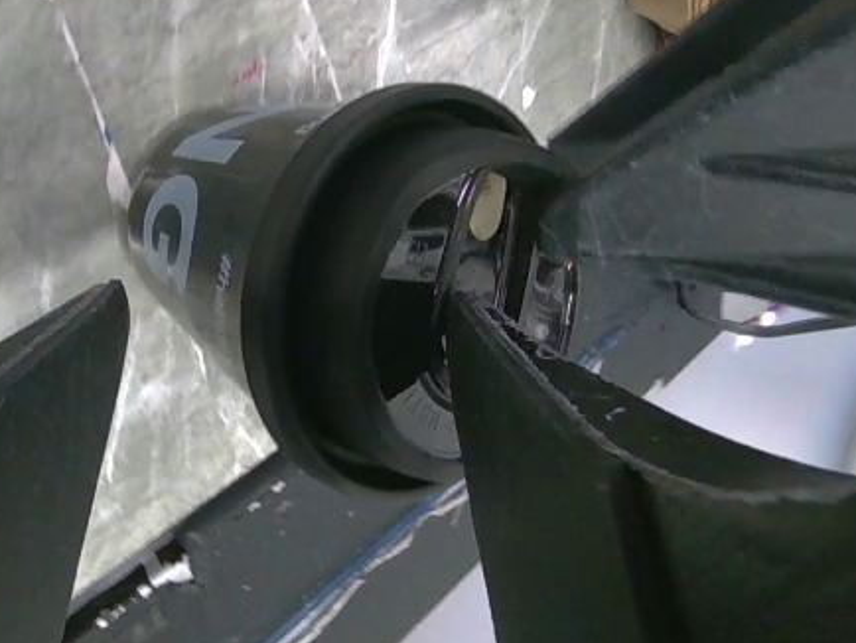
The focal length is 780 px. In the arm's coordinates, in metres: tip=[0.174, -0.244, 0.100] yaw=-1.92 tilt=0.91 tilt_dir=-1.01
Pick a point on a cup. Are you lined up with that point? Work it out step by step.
Cup: pixel (208, 239)
Where the gripper would land if lowered straight down: (284, 305)
Offset right in the picture ~ -0.006 m
Offset up in the picture ~ 0.010 m
Picture right, in the arm's axes = (cos(yaw), sin(yaw)) = (cos(-1.92), sin(-1.92)) = (-0.342, -0.940)
Picture up, in the arm's axes = (-sin(yaw), cos(yaw)) = (0.940, -0.342)
Move = offset right * picture right + offset up * picture up = -0.006 * (-0.342, -0.940) + 0.010 * (0.940, -0.342) = (0.011, 0.002) m
Goal = tip + move = (0.174, -0.244) + (0.011, 0.002) = (0.185, -0.242) m
Length of the move = sqrt(0.011**2 + 0.002**2) = 0.011 m
Lined up (within 0.02 m)? 0.011 < 0.02, so yes
